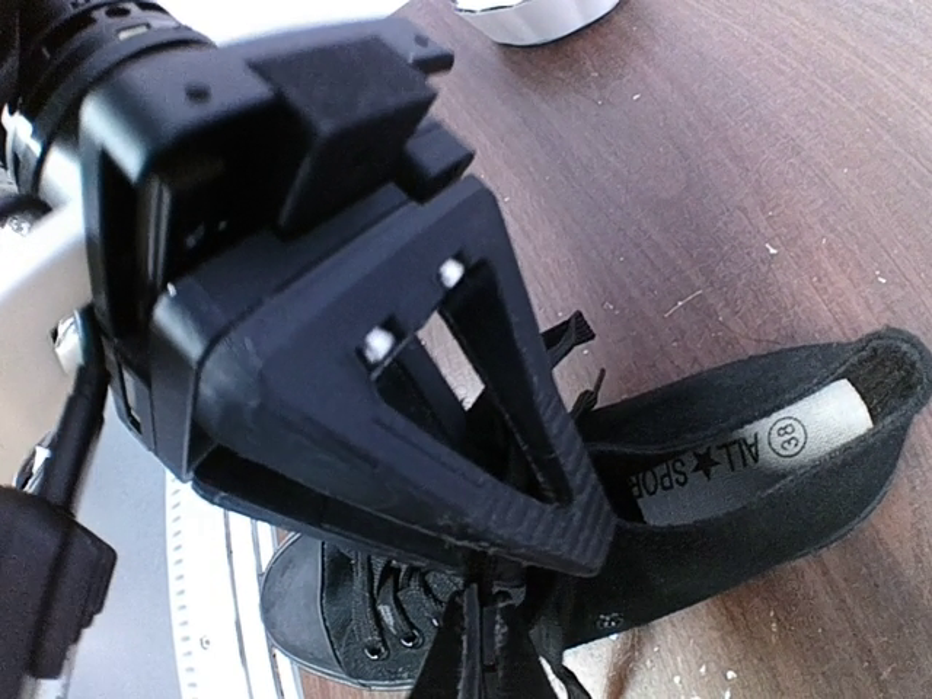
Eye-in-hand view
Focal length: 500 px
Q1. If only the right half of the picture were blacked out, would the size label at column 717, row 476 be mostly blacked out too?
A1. yes

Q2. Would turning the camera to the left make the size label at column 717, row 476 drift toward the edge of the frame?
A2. yes

